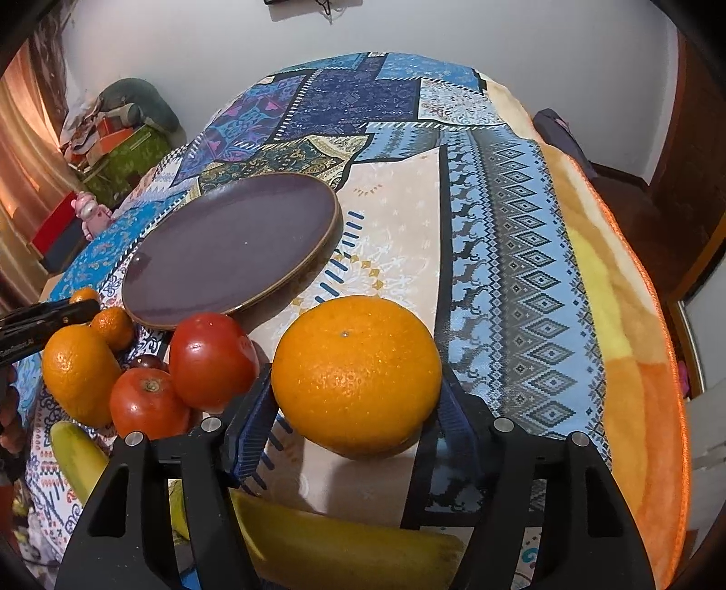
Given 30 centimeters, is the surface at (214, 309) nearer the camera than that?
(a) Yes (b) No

a

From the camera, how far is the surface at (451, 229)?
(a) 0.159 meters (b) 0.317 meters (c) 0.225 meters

a

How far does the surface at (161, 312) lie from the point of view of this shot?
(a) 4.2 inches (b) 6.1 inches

b

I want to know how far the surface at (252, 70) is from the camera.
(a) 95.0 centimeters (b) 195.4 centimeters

a

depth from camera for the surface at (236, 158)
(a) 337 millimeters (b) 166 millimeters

a

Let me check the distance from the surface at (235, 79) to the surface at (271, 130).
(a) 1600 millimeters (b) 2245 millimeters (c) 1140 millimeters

c

